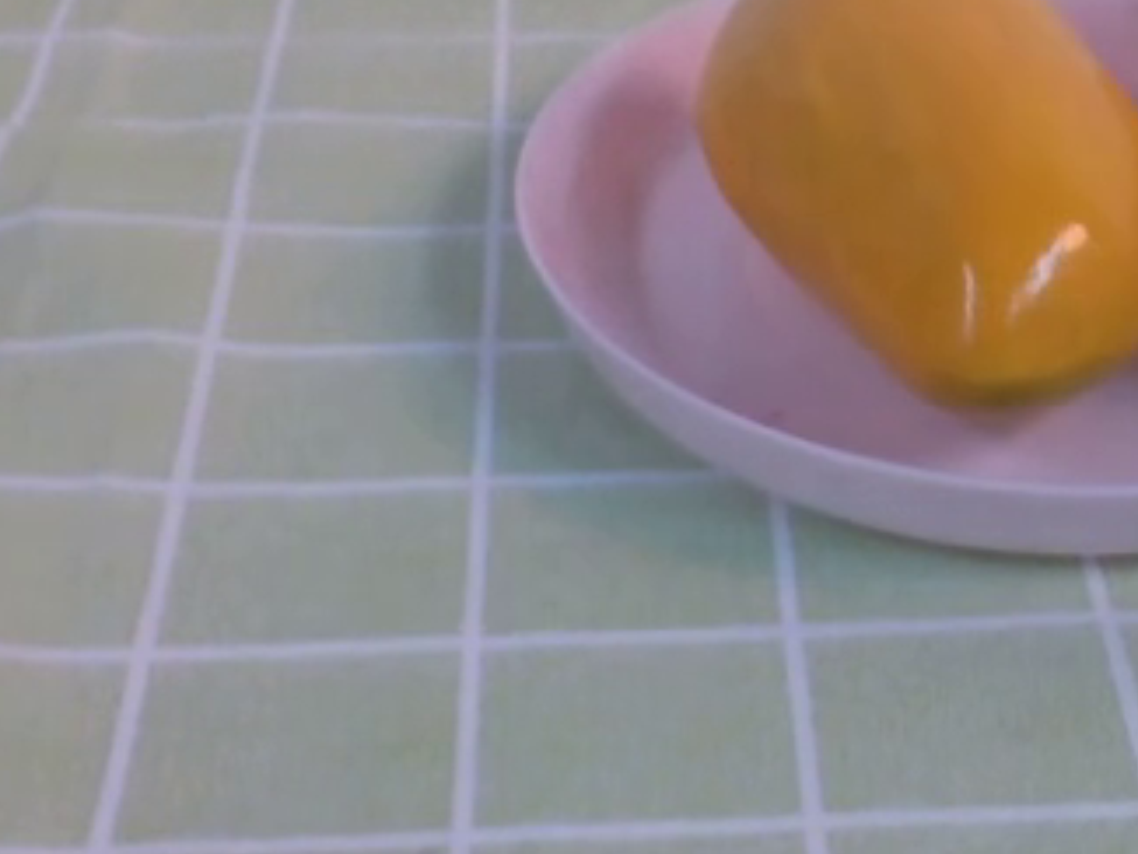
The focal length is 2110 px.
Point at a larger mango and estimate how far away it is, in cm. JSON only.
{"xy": [922, 141], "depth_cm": 33.0}
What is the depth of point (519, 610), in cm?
32.3
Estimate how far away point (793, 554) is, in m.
0.33
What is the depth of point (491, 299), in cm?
38.8
